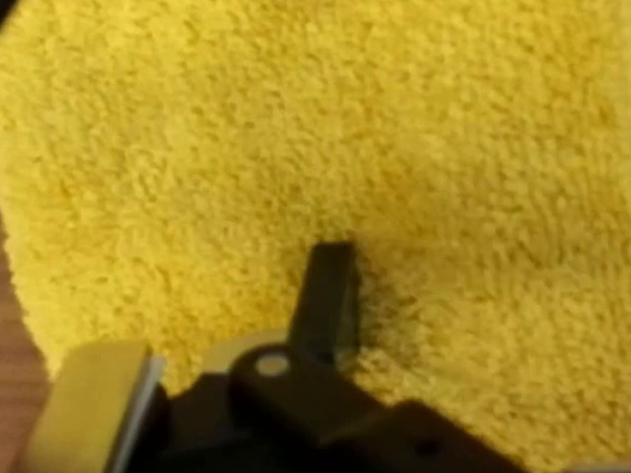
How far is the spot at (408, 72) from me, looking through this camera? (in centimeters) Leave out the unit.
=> 14.7
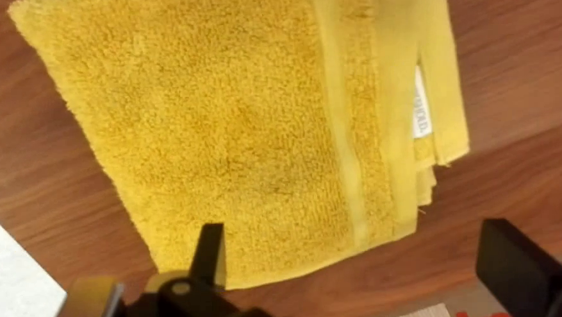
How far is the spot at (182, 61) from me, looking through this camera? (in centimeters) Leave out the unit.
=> 21.6
